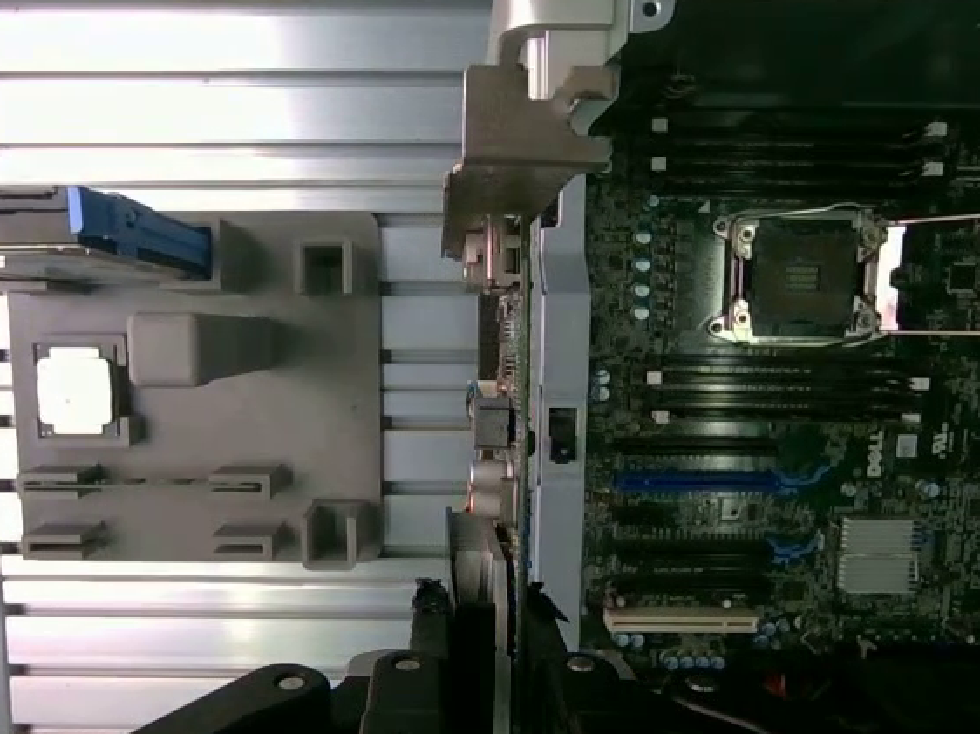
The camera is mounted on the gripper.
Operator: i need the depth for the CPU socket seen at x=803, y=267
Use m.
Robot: It's roughly 0.379 m from the lens.
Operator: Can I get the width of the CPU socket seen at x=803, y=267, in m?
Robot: That'd be about 0.081 m.
